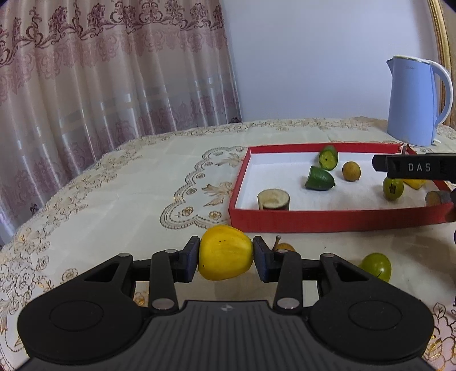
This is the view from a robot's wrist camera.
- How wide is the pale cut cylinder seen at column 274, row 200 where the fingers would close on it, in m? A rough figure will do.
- Just about 0.04 m.
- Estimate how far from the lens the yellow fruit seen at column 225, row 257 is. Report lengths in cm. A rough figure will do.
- I'd say 13 cm.
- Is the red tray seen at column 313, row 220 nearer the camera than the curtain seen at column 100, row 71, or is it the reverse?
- The red tray, by the look of it.
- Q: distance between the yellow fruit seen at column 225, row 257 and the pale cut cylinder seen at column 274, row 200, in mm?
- Around 116 mm.
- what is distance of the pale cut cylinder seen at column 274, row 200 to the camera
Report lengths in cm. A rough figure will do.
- It's 23 cm away.
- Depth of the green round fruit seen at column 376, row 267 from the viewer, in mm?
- Roughly 133 mm from the viewpoint.
